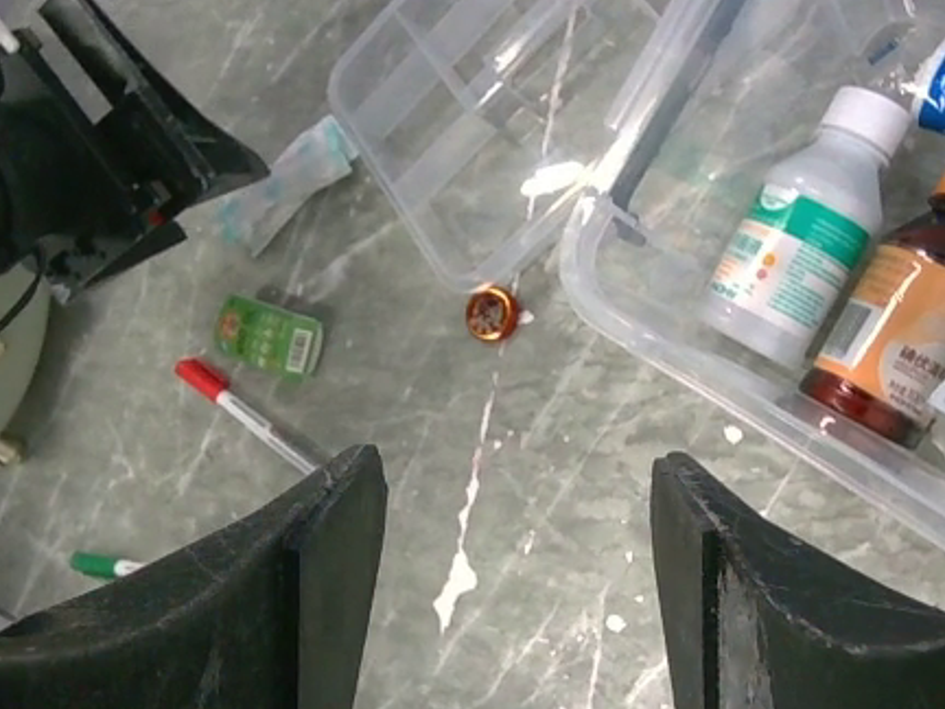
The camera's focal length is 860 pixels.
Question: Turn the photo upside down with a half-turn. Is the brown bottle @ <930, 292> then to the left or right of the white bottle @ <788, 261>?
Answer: Left.

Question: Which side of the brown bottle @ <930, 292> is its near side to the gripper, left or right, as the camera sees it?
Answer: Left.

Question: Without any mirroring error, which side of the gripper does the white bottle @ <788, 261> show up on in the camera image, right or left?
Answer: Right.

